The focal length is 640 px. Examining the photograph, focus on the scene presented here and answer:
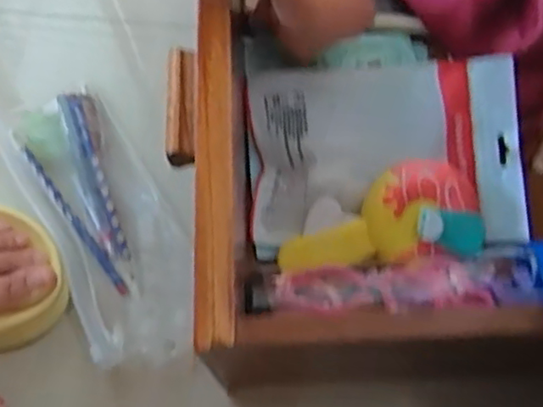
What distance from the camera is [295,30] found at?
0.394 metres

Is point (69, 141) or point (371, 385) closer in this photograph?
point (371, 385)

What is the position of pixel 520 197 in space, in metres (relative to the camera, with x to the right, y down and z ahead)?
(0.165, -0.004, 0.429)

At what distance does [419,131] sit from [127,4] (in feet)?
0.907

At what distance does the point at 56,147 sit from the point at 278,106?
173 mm

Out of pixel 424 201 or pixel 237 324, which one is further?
pixel 424 201

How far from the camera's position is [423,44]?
0.493 metres

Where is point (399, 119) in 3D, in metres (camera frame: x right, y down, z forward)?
(0.084, -0.056, 0.423)

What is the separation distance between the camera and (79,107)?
0.491 metres

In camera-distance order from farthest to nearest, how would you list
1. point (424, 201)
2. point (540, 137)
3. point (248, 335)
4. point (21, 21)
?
point (21, 21), point (540, 137), point (424, 201), point (248, 335)

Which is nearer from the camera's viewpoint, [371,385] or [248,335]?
[248,335]

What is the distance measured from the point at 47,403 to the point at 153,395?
68mm

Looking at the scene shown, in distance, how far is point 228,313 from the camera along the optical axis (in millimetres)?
290

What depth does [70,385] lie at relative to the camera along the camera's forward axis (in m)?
0.420

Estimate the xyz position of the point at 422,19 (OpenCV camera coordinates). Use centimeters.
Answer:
(11.4, -14.0, 48.9)

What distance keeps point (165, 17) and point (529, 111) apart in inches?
11.76

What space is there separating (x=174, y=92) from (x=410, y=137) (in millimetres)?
155

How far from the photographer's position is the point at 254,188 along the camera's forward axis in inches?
17.39

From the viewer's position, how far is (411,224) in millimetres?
403

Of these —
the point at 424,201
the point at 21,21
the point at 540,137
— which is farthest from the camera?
the point at 21,21

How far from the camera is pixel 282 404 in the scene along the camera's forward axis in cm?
42.0

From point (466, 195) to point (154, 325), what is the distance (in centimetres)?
22.3

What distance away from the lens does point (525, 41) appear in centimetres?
45.4
